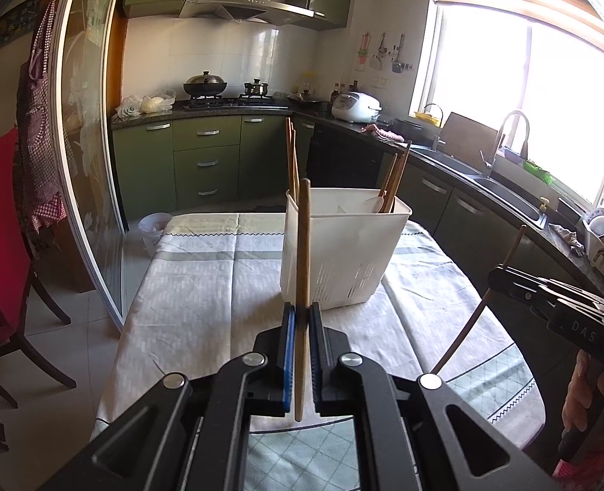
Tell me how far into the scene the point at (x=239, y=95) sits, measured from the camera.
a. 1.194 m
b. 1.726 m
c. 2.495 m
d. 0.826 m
b. 1.726 m
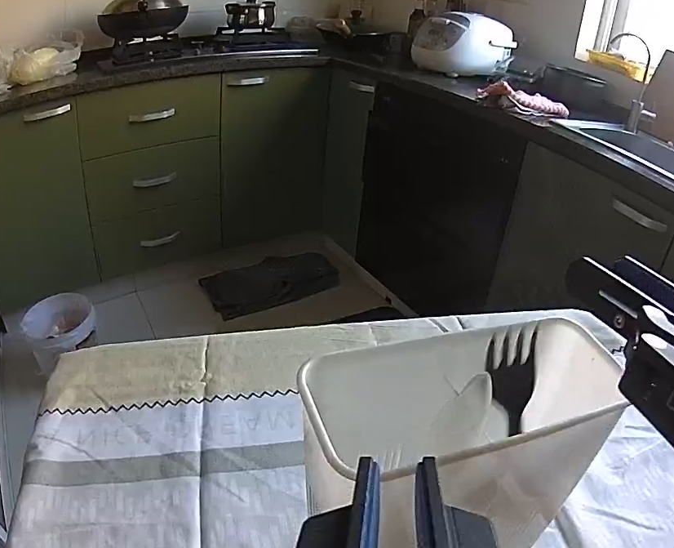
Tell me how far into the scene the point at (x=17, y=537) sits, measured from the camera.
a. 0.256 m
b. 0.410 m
a. 0.256 m
